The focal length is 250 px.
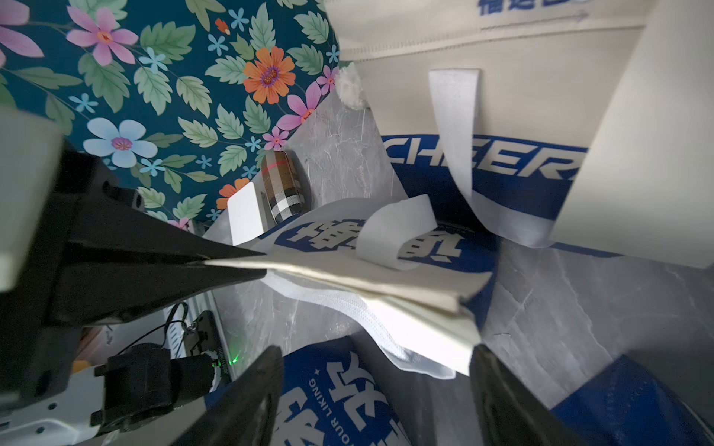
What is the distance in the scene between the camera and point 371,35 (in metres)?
0.124

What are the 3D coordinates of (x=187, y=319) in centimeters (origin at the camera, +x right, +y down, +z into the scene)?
(-35.7, 18.7, 49.2)

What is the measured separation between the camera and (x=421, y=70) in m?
0.130

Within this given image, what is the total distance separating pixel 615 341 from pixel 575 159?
0.724 feet

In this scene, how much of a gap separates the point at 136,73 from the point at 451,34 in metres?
0.507

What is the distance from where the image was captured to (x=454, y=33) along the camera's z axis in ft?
0.364

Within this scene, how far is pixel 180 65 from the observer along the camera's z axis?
413 mm

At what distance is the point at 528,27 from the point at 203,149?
58.2cm

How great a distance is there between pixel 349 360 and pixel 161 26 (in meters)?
0.519

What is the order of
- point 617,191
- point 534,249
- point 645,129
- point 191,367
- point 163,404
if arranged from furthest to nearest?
point 191,367
point 163,404
point 534,249
point 617,191
point 645,129

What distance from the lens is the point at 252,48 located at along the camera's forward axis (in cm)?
45.1

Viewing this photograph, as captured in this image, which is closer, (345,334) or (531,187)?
(531,187)

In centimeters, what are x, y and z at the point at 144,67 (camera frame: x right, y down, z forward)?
(-35.2, -22.0, 39.2)

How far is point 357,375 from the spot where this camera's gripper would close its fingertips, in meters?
0.222

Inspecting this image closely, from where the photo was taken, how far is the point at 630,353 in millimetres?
234

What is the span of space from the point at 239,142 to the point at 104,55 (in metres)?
0.217

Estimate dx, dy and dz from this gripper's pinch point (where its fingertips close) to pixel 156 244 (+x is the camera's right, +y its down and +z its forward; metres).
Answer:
(-0.097, -0.039, 0.018)

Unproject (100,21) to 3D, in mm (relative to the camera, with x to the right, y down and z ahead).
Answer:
(-365, -247, 339)

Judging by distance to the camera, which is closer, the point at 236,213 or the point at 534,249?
the point at 534,249

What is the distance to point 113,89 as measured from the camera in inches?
15.35

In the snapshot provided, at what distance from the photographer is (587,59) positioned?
0.098 metres

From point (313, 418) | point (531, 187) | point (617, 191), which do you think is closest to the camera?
point (617, 191)

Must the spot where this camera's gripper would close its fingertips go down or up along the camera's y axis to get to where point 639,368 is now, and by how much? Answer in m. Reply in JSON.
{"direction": "down", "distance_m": 0.062}

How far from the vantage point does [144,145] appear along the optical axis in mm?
457

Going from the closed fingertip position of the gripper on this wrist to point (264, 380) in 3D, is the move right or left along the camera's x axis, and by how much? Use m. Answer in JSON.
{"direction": "left", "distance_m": 0.036}

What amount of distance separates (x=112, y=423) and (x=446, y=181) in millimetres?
461

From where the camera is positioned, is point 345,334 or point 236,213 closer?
point 345,334
